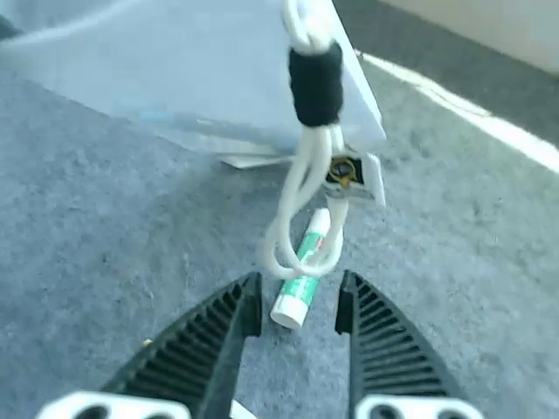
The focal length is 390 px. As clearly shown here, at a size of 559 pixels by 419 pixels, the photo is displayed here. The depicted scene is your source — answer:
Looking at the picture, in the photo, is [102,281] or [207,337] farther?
[102,281]

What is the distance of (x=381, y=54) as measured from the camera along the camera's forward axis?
1.360ft

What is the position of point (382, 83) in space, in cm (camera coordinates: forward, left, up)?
(38.1, -9.0, 12.2)

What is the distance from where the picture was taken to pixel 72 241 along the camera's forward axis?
0.28m

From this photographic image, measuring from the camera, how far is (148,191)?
30.5 centimetres

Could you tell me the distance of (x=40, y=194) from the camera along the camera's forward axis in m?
0.31

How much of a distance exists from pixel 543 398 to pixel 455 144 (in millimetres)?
194

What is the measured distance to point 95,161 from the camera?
1.078 feet

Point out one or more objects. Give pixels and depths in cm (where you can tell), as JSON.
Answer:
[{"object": "green-and-white tube", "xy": [300, 287], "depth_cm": 23.1}, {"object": "black bead", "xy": [315, 83]}]

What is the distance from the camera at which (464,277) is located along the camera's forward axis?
0.25 metres

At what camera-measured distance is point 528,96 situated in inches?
14.20

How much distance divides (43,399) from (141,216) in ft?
0.42

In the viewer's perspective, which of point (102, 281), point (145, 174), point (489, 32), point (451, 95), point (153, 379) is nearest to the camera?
point (153, 379)

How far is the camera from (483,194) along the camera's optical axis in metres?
0.29

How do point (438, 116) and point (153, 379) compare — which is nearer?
point (153, 379)

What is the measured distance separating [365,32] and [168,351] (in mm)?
438

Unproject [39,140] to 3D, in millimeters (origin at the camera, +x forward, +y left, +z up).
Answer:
(349, 220, 61)

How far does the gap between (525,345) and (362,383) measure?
0.19 metres
